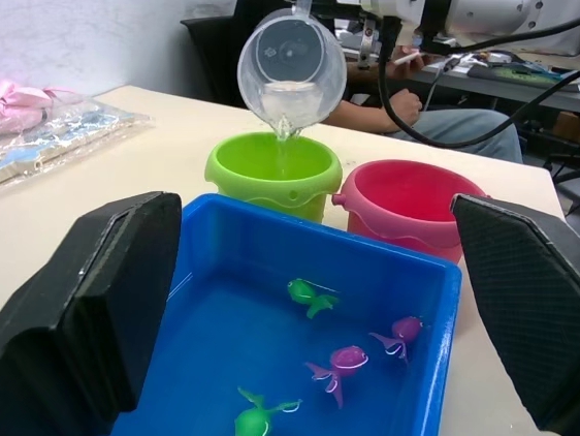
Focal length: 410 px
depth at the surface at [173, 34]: 92.0cm
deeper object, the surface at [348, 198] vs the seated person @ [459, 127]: The seated person @ [459, 127]
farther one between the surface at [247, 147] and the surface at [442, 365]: The surface at [247, 147]
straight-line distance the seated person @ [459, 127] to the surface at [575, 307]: 108.4cm
